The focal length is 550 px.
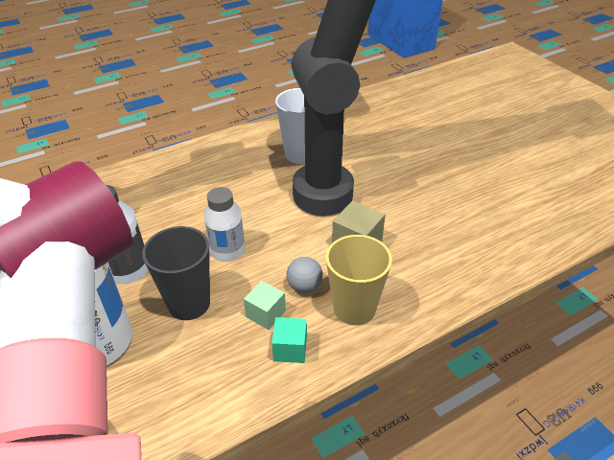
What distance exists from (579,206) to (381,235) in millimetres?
293

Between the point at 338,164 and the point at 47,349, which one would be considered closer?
the point at 47,349

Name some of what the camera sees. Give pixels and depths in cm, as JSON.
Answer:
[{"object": "ball", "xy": [304, 274], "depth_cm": 62.8}, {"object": "cube", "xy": [290, 339], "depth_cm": 56.8}, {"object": "cup", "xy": [357, 265], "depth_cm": 62.8}, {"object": "bottle", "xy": [224, 225], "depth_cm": 65.3}]

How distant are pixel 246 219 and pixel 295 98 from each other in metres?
0.21

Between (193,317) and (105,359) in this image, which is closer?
(105,359)

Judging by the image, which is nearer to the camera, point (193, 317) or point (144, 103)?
point (193, 317)

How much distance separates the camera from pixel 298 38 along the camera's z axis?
2.74m

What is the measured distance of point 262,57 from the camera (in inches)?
102.27

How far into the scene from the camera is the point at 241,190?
79.9 centimetres

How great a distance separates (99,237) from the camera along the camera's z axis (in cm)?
28.2

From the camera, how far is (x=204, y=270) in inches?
23.13

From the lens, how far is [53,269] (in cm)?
25.8

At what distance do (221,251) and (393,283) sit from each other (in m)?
0.21

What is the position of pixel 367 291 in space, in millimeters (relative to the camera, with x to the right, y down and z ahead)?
(63, 64, 571)

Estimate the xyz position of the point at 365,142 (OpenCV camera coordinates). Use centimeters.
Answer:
(9.3, -14.1, 88.5)

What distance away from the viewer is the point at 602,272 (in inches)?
62.56

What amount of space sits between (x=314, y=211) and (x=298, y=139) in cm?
12.3

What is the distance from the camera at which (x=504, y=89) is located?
100.3 centimetres
